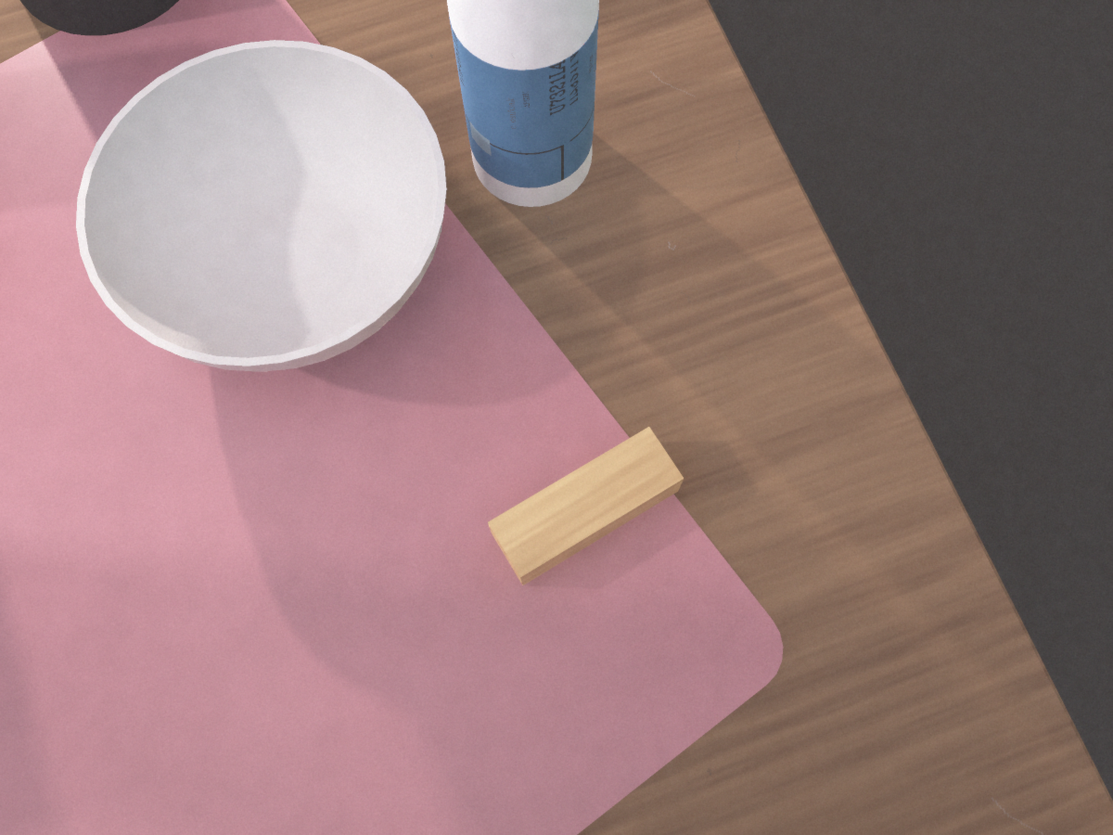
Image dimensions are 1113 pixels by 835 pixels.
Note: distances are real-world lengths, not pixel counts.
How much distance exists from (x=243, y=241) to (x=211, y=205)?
0.066 feet

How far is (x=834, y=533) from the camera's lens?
37.0cm

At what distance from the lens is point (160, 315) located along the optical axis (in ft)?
1.215

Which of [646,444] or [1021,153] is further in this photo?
[1021,153]

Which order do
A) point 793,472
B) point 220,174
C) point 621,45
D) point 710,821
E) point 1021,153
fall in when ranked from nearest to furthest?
1. point 710,821
2. point 793,472
3. point 220,174
4. point 621,45
5. point 1021,153

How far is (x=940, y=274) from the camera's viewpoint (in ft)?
3.822

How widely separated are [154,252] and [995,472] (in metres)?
0.963

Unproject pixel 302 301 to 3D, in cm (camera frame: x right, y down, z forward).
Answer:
(-10.3, -4.7, 39.7)

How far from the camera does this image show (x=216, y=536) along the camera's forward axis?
0.371 meters

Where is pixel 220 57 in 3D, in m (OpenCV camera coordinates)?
(-0.130, -0.139, 0.378)

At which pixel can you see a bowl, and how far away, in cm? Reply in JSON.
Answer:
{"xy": [262, 206], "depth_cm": 41.0}

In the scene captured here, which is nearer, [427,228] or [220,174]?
[427,228]

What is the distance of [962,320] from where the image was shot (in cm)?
114.6

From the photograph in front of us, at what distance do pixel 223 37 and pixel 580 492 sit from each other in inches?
10.57

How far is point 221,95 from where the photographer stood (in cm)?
39.1

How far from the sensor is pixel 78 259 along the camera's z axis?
40.8 cm

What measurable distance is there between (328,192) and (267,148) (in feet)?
0.100

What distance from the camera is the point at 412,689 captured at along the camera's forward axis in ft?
1.158
